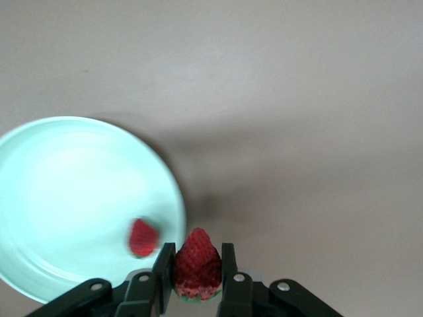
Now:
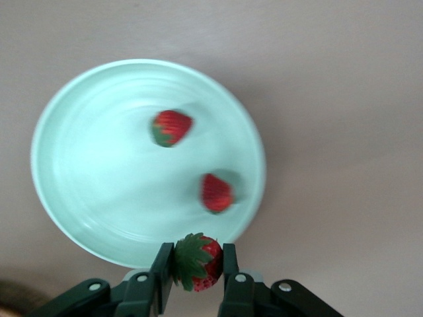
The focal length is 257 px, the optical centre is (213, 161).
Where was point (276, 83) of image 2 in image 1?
[205, 144]
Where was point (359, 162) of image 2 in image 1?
[285, 221]
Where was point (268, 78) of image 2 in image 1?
[198, 139]
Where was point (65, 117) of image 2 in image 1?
[7, 160]
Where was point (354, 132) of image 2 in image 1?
[279, 193]
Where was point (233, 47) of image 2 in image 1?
[167, 111]
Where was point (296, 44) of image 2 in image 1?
[223, 113]
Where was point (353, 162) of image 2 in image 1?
[280, 222]
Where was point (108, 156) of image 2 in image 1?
[46, 197]
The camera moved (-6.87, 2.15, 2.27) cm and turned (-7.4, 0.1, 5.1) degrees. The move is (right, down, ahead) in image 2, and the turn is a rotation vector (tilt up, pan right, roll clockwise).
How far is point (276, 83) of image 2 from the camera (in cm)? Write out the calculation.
Match in image 1: (205, 144)
Lens distortion: small
With the camera's turn undone = (205, 144) rotated by (7.4, -0.1, -5.1) degrees = (201, 111)
Disparity in x = 201 - 276 = -75 px
Pixels from centre = 201 - 213 = -12 px
Depth = (focal length * move right - pixels from centre * move ahead) / disparity = (257 * (-6.87) - (-12) * 2.27) / (-75) = (-1765.59 - (-27.24)) / (-75) = -1738.35 / (-75) = 23.2 cm
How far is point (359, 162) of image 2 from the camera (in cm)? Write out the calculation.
Match in image 1: (285, 221)
Lens distortion: small
With the camera's turn undone = (285, 221) rotated by (7.4, -0.1, -5.1) degrees = (287, 180)
Disparity in x = 287 - 359 = -72 px
Pixels from centre = 287 - 213 = 74 px
Depth = (focal length * move right - pixels from centre * move ahead) / disparity = (257 * (-6.87) - 74 * 2.27) / (-72) = (-1765.59 - 167.98) / (-72) = -1933.57 / (-72) = 26.9 cm
